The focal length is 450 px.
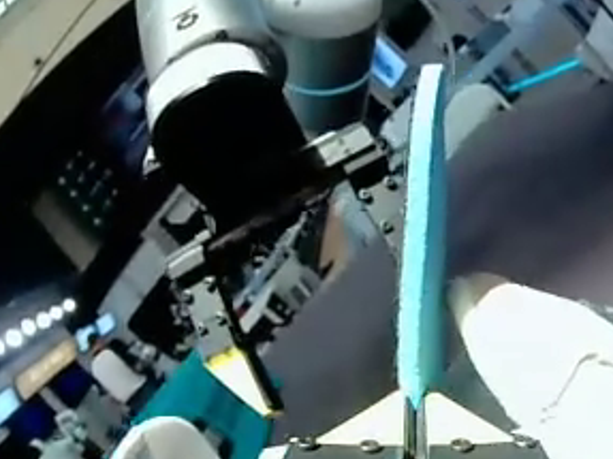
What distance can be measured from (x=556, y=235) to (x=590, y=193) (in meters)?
0.05

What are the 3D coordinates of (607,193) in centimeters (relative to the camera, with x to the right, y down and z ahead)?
(23.5, -2.9, 29.9)

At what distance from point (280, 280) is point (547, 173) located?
2230 mm

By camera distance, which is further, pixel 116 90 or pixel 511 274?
pixel 116 90

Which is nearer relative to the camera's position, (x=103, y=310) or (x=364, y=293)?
(x=364, y=293)

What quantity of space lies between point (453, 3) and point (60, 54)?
469.8 cm

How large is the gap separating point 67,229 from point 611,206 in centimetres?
624.6

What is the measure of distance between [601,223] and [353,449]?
28.7 centimetres

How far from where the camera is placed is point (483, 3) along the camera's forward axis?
12.846 feet

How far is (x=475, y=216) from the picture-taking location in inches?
20.84

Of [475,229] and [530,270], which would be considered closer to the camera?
[530,270]

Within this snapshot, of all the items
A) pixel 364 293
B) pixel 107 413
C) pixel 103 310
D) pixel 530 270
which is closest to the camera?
pixel 530 270

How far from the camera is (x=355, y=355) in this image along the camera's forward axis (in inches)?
20.53

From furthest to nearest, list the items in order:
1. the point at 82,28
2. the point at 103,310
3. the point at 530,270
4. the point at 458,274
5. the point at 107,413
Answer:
the point at 103,310 > the point at 107,413 > the point at 82,28 > the point at 458,274 > the point at 530,270

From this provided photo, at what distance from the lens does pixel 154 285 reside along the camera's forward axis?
559.3cm

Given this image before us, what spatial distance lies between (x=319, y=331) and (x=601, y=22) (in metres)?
1.83

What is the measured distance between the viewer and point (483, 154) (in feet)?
2.35

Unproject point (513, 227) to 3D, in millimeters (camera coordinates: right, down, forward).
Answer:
(204, -2, 414)

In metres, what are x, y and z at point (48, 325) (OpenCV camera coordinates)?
(-3.503, 1.229, 5.208)

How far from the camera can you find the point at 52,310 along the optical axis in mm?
5265

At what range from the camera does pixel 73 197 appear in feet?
17.93

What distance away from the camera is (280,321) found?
2383mm

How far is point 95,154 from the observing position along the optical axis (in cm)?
544.2
